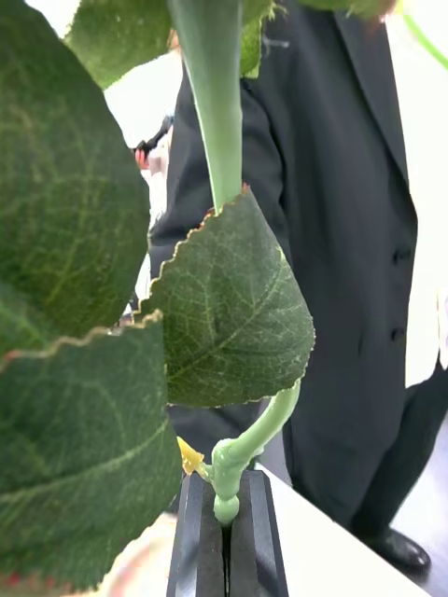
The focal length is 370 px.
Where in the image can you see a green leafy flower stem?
(216, 112)

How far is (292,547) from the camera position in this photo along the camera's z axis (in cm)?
47.1

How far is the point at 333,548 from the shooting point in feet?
1.532

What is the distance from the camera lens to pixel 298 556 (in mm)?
461
